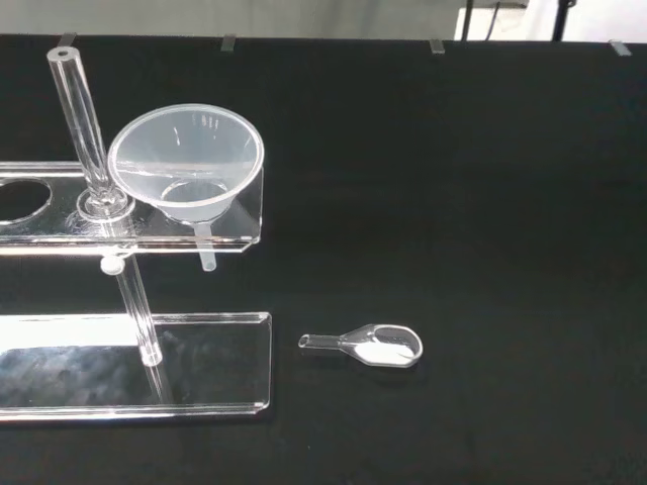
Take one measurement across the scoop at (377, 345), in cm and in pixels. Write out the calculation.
Physical size: about 10.7 cm
Opposite edges: (299, 340), (422, 348)
Apparent size = sqrt((422 - 299)^2 + (348 - 340)^2) = 123 px
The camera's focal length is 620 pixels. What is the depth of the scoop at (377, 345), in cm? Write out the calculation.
Distance = focal length * physical size / apparent size = 620 * 10.7 / 123 = 53.9 cm
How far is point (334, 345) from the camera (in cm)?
53.9
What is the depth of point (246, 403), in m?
0.502
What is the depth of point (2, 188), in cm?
45.0
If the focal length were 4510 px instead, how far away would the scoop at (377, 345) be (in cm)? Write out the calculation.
Distance = focal length * physical size / apparent size = 4510 * 10.7 / 123 = 392.3 cm
